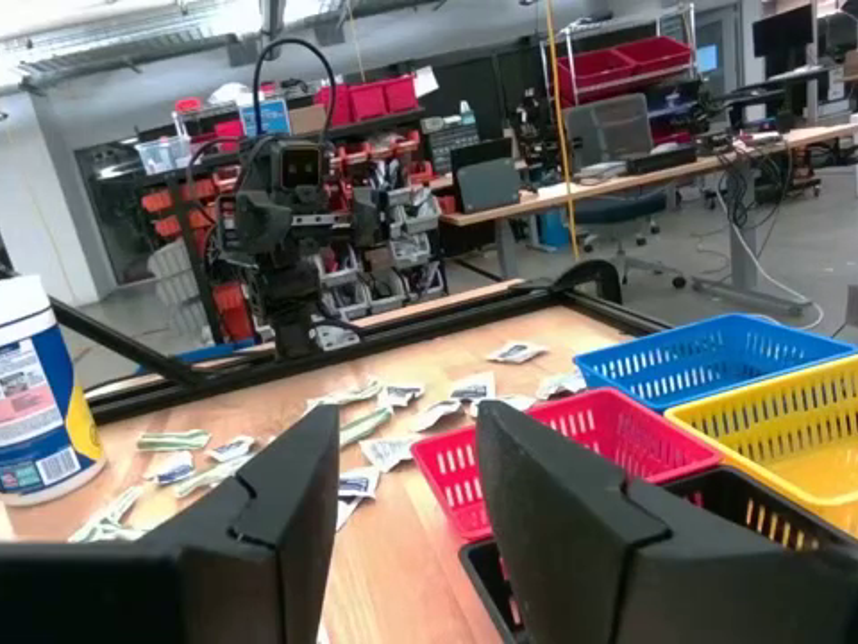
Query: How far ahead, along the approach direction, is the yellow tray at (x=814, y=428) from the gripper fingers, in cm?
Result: approximately 23.2 cm
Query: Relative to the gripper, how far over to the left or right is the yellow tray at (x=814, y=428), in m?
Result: 0.294 m right
